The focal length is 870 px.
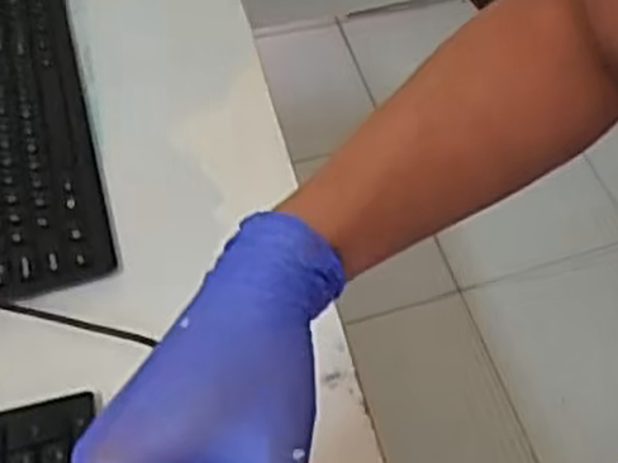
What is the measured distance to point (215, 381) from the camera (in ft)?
1.106

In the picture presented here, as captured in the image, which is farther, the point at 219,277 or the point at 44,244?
the point at 44,244

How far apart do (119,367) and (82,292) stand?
6.8 centimetres

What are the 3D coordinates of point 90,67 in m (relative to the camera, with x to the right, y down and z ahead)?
(-0.186, -0.143, 0.765)

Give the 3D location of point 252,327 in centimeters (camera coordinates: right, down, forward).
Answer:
(-2.1, 3.6, 35.3)

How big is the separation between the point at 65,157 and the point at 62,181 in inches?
0.81

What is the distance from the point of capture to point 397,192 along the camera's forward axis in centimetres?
40.0

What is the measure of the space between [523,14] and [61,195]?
16.18 inches

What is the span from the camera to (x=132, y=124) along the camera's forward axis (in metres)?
0.712

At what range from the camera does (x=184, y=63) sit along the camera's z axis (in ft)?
2.416

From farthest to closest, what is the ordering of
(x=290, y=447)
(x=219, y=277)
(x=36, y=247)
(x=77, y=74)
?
(x=77, y=74)
(x=36, y=247)
(x=219, y=277)
(x=290, y=447)

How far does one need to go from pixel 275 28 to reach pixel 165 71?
46.83 inches

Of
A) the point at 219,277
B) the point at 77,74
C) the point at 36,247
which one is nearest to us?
the point at 219,277

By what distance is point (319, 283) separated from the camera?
1.247 ft

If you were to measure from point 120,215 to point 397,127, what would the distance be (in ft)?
1.132

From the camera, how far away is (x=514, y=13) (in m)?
0.409

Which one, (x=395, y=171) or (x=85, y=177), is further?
(x=85, y=177)

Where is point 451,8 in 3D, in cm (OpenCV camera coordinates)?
(34.2, -53.8, 203.0)

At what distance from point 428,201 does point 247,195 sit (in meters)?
0.321

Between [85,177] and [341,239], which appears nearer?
[341,239]

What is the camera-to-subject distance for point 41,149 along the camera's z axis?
702mm

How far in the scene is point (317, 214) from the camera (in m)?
0.382

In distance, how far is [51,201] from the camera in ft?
2.248
